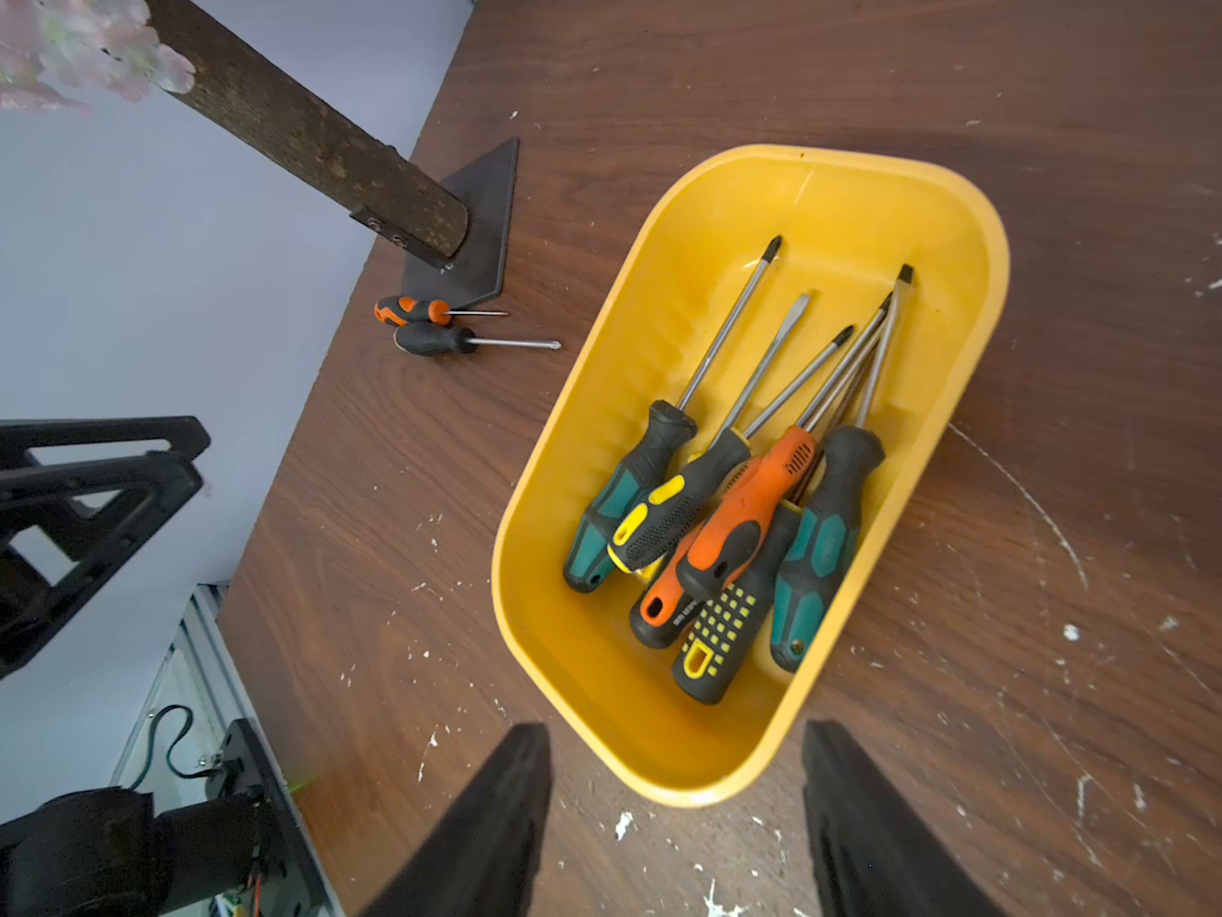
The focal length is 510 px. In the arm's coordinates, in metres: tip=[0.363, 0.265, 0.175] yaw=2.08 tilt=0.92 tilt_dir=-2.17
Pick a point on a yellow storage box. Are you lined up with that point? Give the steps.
Yellow storage box: at (861, 215)
Going straight down, the gripper lands at: (798, 710)
Gap right in the image ≈ 0.040 m
Gap up in the image ≈ 0.190 m
Image right, in the arm's axes = (cos(yaw), sin(yaw)) = (cos(2.08), sin(2.08)) = (-0.487, 0.873)
Image up, in the arm's axes = (-sin(yaw), cos(yaw)) = (-0.873, -0.487)
Move = gap right × image right + gap up × image up = 0.040 × (-0.487, 0.873) + 0.190 × (-0.873, -0.487) = (-0.185, -0.058) m
New position = tip + move = (0.363, 0.265) + (-0.185, -0.058) = (0.178, 0.207) m
Distance to move = √((-0.185)² + (-0.058)²) = 0.194 m
Lined up (within 0.02 m)? 0.194 ≥ 0.02, so no
